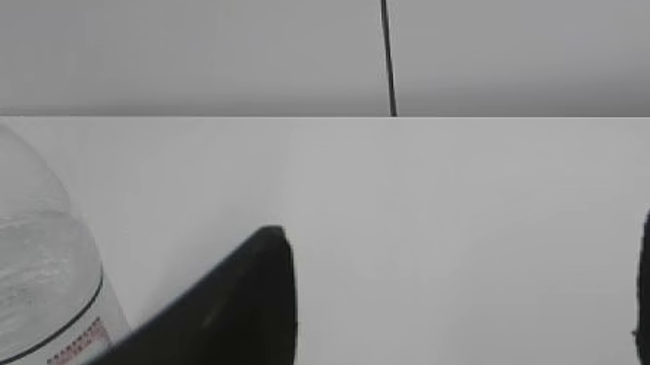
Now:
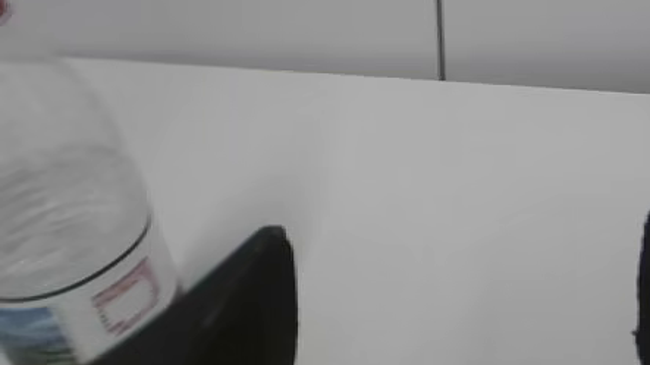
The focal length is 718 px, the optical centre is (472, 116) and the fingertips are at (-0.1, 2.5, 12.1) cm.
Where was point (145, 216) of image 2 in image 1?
[98, 275]
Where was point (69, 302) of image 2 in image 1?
out of view
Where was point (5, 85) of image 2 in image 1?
out of view
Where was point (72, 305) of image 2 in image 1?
out of view
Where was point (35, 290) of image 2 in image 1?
out of view
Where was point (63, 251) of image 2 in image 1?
[19, 317]
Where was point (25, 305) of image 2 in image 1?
out of view
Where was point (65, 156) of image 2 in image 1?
[18, 222]
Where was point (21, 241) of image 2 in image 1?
out of view
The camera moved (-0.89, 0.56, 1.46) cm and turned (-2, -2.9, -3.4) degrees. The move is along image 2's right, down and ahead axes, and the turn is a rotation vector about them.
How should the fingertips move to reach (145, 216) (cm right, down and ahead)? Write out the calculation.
Match in image 1: (98, 275)
Lens distortion: small
Without the rotation = (98, 275) rotated by (2, 2.9, 3.4) degrees = (138, 225)
Disparity in y = 225 − 216 = 9 px, too small to triangulate
Estimated depth ≈ 25.5 cm
Right of the camera = (x − centre x) × depth ÷ focal length = (145 − 472) × 25.5 ÷ 718 = -11.6 cm
Down from the camera = (y − centre y) × depth ÷ focal length = (216 − 116) × 25.5 ÷ 718 = 3.6 cm
Offset = (right, down, depth) − fingertips = (-11.6, 3.6, 25.5) − (-0.1, 2.5, 12.1) = (-11.5, 1.1, 13.4) cm
Is that point where the fingertips would close? no
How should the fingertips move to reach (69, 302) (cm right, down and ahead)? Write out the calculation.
Match in image 1: out of view, so can't triangulate
Estimated depth ≈ 23.2 cm
Right of the camera ≈ -12.9 cm
Down from the camera ≈ 5.9 cm
Offset = (right, down, depth) − fingertips = (-12.9, 5.9, 23.2) − (-0.1, 2.5, 12.1) = (-12.8, 3.4, 11.1) cm
Is that point where the fingertips would close? no
